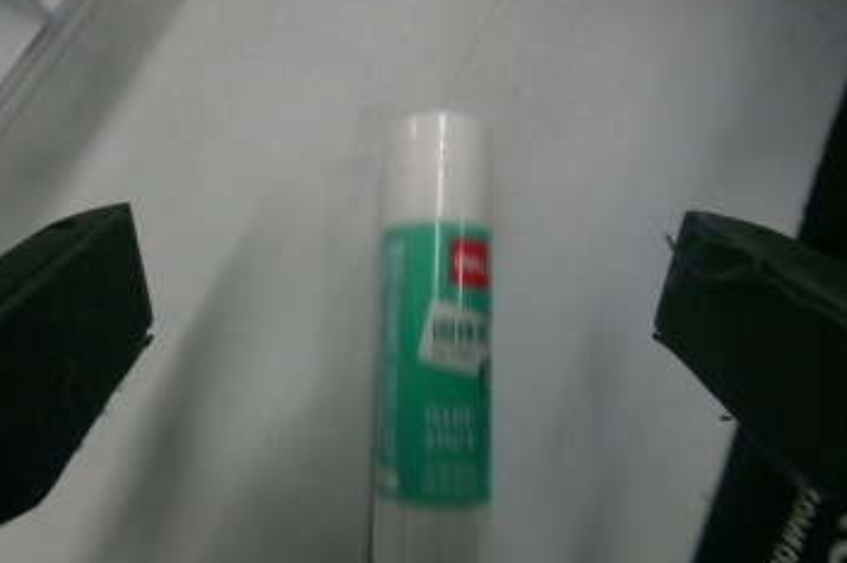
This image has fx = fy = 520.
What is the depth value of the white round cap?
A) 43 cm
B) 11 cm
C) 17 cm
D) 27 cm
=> B
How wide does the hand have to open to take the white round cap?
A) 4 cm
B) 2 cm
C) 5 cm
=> B
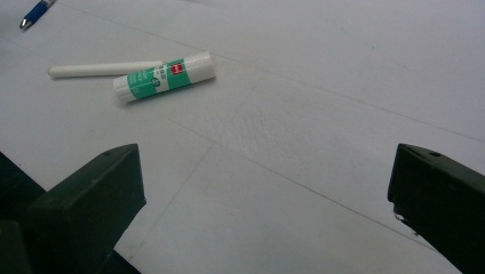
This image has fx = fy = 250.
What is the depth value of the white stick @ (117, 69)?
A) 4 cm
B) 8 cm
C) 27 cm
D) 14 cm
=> C
